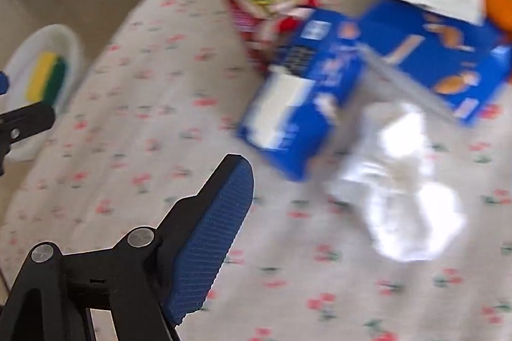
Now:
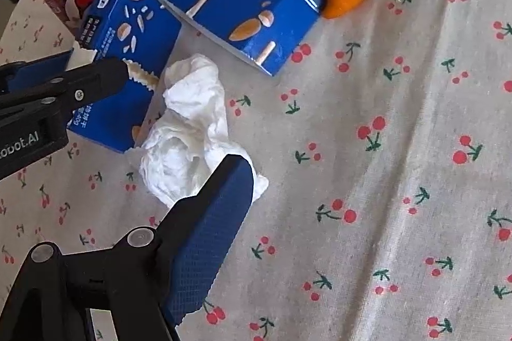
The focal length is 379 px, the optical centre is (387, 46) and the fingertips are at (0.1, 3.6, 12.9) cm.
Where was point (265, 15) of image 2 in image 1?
[473, 75]
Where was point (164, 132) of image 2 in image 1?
[362, 168]
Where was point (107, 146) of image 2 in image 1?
[279, 172]
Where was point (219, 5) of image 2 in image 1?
[420, 58]
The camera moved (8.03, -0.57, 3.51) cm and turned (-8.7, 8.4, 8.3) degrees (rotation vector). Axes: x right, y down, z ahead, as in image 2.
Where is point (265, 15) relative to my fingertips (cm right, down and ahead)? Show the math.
Match in image 1: (473, 75)
Lens distortion: small
Without the rotation = (473, 75) rotated by (8.7, -8.4, -8.3) degrees = (415, 9)
Shift in x = 415 - 265 = 150 px
Pixels from centre = 415 - 387 = 28 px
Depth = (focal length · move right - pixels from centre · move ahead) / shift = (379 · 8.03 - 28 · 3.51) / 150 = (3043.37 - 98.28) / 150 = 2945.09 / 150 = 19.6 cm
Right of the camera ≈ -6.5 cm
Down from the camera ≈ -1.7 cm
From the fingertips = (right, down, depth) - fingertips = (-6.5, -1.7, 19.6) - (0.1, 3.6, 12.9) = (-6.6, -5.3, 6.7) cm
Would closing now pinch that exact spot? no
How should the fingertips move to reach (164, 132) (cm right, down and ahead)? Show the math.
Match in image 1: (362, 168)
Lens distortion: too large to triangulate
Estimated depth ≈ 16.6 cm
Right of the camera ≈ -11.4 cm
Down from the camera ≈ 4.4 cm
From the fingertips = (right, down, depth) - fingertips = (-11.4, 4.4, 16.6) - (0.1, 3.6, 12.9) = (-11.5, 0.8, 3.7) cm
Would closing now pinch that exact spot? no
